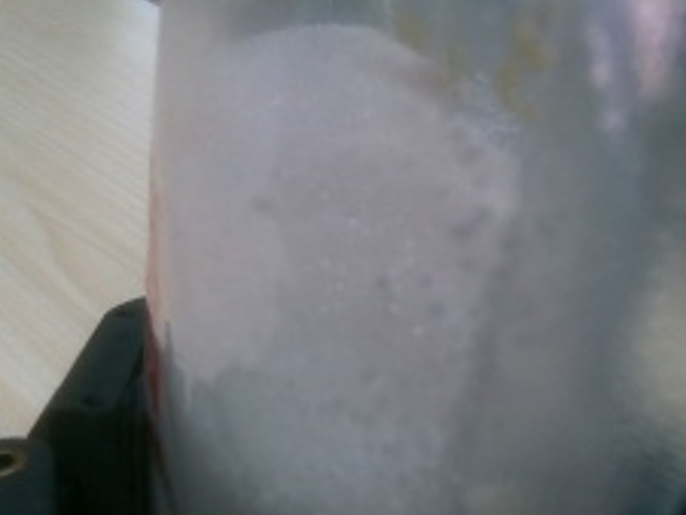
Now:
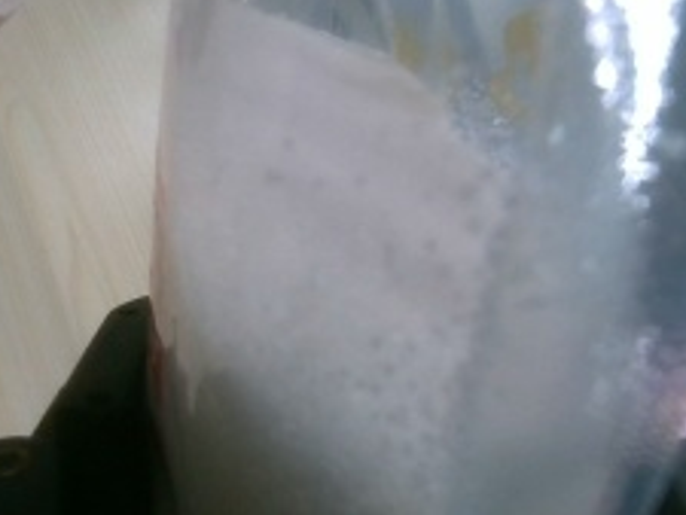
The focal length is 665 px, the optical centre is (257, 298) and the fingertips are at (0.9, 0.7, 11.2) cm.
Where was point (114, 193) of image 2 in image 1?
[94, 171]
